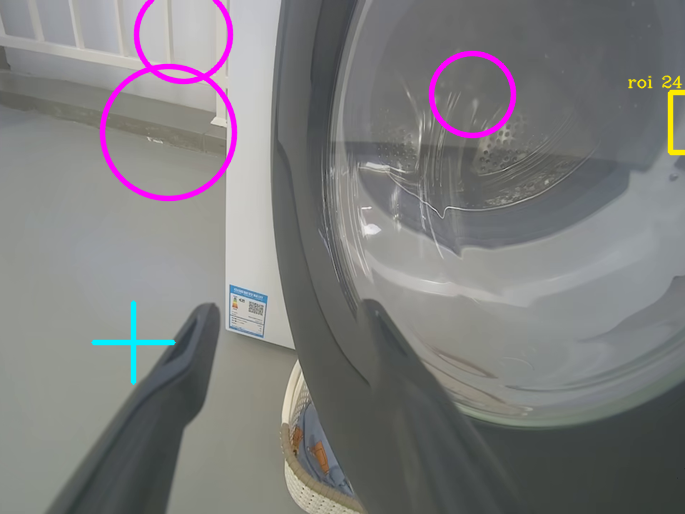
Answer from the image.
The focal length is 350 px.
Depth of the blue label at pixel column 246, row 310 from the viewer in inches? ~22.6 in
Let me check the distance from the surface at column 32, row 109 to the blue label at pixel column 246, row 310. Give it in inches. ~47.3 in
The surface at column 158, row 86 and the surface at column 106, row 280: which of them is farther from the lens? the surface at column 158, row 86
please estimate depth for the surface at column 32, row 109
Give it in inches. ~42.3 in
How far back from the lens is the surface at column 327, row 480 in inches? ~17.2 in
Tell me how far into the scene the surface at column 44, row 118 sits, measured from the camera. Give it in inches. ~42.2 in
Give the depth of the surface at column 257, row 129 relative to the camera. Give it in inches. ~15.4 in
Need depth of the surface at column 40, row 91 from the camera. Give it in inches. ~41.3 in
